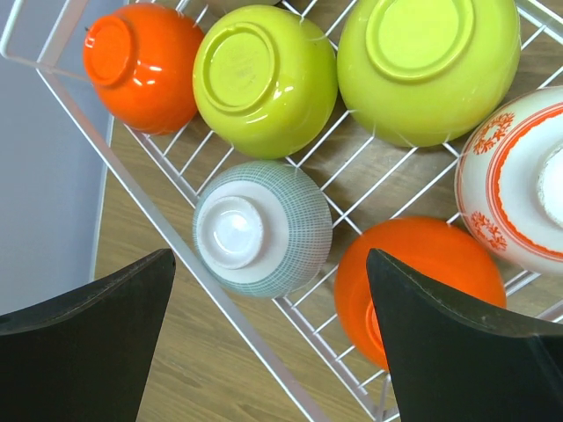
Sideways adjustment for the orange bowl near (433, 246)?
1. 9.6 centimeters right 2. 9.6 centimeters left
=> 1
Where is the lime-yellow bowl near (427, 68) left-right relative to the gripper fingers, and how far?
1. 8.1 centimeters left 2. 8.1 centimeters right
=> 2
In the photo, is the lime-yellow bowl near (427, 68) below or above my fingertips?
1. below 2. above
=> 2
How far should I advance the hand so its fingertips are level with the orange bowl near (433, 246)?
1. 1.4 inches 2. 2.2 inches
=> 1
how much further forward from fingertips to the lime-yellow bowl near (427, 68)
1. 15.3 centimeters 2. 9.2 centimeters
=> 2
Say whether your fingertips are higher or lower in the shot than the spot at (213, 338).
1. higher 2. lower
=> 1
